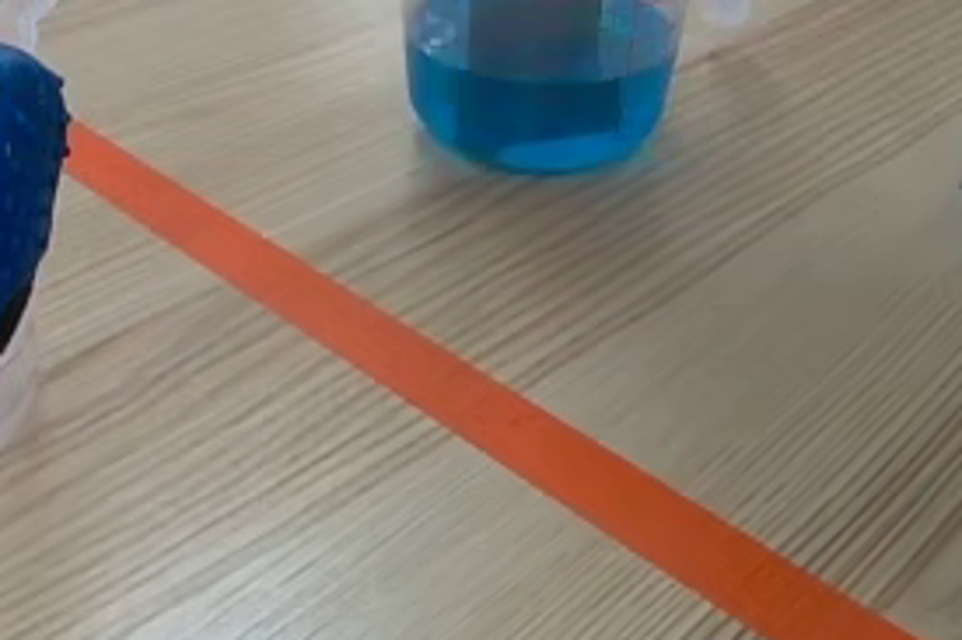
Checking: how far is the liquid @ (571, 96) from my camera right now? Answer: About 14.7 inches
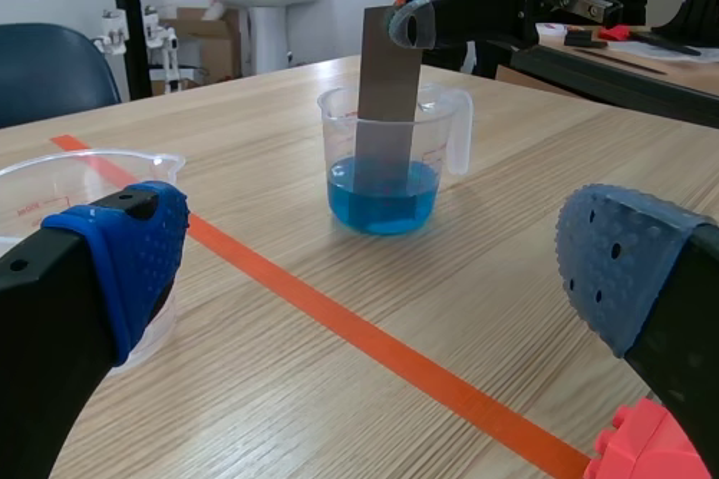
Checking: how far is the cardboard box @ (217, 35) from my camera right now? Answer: About 100.6 inches
